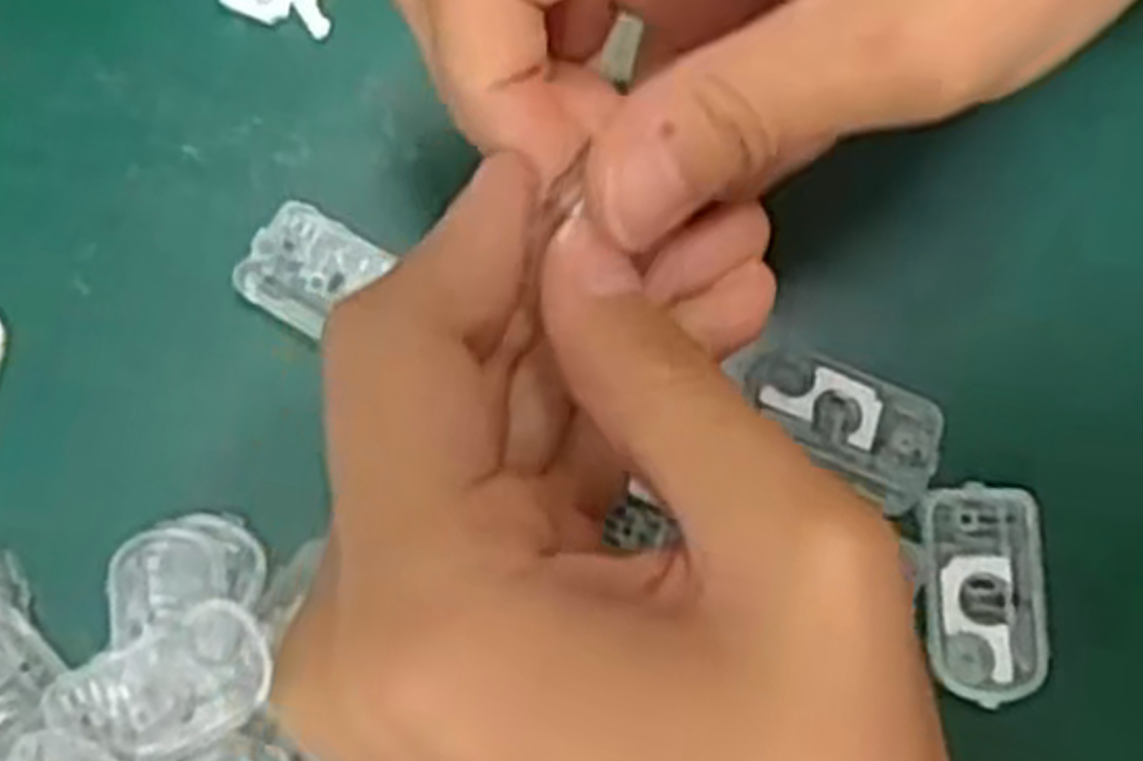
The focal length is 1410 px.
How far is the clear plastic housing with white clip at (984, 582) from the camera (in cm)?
25.1
